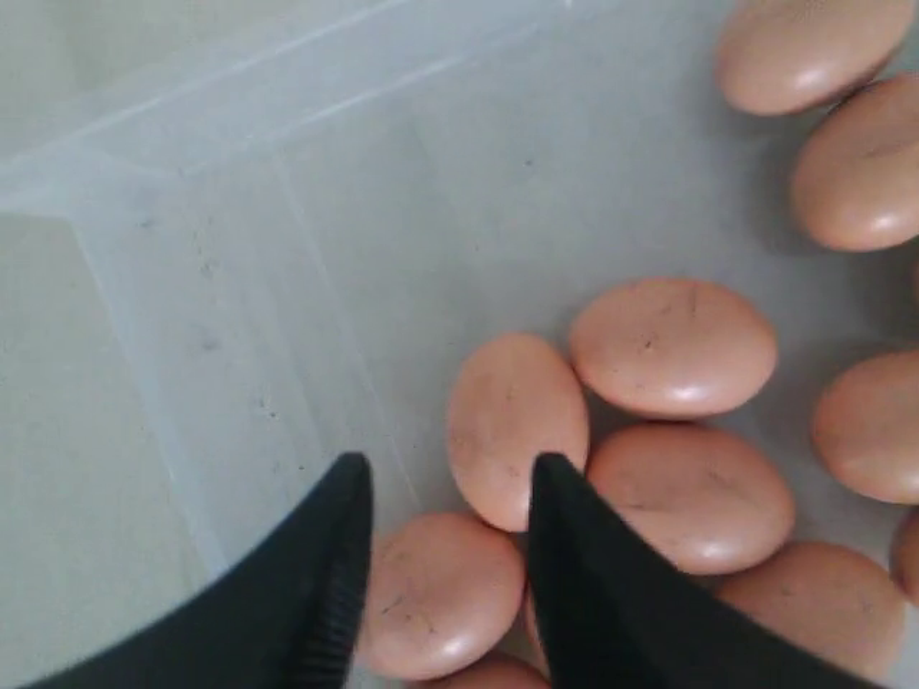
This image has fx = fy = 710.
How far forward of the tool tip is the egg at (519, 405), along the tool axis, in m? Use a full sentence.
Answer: Along the gripper's pointing direction, the egg at (519, 405) lies ahead of the fingertips by 0.073m.
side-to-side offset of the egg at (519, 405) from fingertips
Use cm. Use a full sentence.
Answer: Centering the tool tip on the egg at (519, 405) calls for a sideways translation of 1.8cm to the right.
